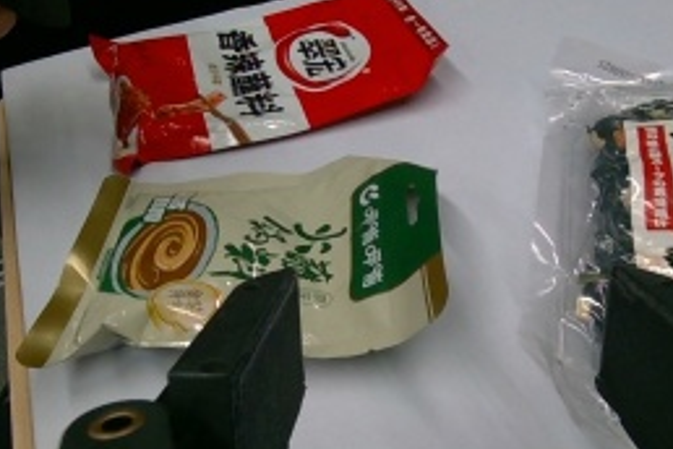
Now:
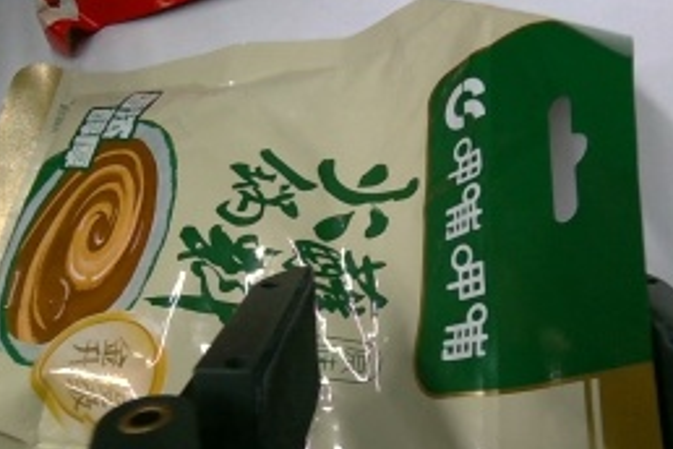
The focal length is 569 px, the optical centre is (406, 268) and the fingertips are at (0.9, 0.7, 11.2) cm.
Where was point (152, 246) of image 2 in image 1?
[207, 253]
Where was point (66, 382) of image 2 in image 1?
[167, 304]
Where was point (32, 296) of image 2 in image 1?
[137, 274]
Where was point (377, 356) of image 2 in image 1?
[329, 295]
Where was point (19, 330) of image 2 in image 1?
[133, 286]
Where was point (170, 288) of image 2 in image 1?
[221, 268]
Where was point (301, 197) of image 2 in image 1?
[286, 235]
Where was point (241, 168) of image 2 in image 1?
[254, 222]
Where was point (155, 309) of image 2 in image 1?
[214, 277]
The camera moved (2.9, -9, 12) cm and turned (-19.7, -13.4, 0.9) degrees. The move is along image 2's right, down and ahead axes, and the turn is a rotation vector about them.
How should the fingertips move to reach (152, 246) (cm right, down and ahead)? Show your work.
Same point in image 1: (207, 253)
Lens distortion: small
With the camera's turn undone = (207, 253) rotated by (19.7, 13.4, -0.9) degrees = (338, 55)
Parallax in y = 55 - 246 = -191 px
Pixels from centre = 55 - 268 = -213 px
Depth = (focal length * move down - pixels from centre * move ahead) / parallax = (569 * (-9) - (-213) * 12) / (-191) = (-5121 - (-2556)) / (-191) = -2565 / (-191) = 13.4 cm
Right of the camera = (x - centre x) * depth / focal length = (152 - 406) * 13.4 / 569 = -6.0 cm
Down from the camera = (y - centre y) * depth / focal length = (246 - 268) * 13.4 / 569 = -0.5 cm
Offset = (right, down, depth) - fingertips = (-6.0, -0.5, 13.4) - (0.9, 0.7, 11.2) = (-6.9, -1.2, 2.2) cm
Would closing now pinch that exact spot? no
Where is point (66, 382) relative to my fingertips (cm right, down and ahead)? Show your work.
Same point in image 1: (167, 304)
Lens distortion: small
With the camera's turn undone = (167, 304) rotated by (19.7, 13.4, -0.9) degrees = (306, 110)
Parallax in y = 110 - 382 = -272 px
Pixels from centre = 110 - 268 = -158 px
Depth = (focal length * move down - pixels from centre * move ahead) / parallax = (569 * (-9) - (-158) * 12) / (-272) = (-5121 - (-1896)) / (-272) = -3225 / (-272) = 11.9 cm
Right of the camera = (x - centre x) * depth / focal length = (66 - 406) * 11.9 / 569 = -7.1 cm
Down from the camera = (y - centre y) * depth / focal length = (382 - 268) * 11.9 / 569 = 2.4 cm
Offset = (right, down, depth) - fingertips = (-7.1, 2.4, 11.9) - (0.9, 0.7, 11.2) = (-8.0, 1.7, 0.7) cm
Would closing now pinch that exact spot? no
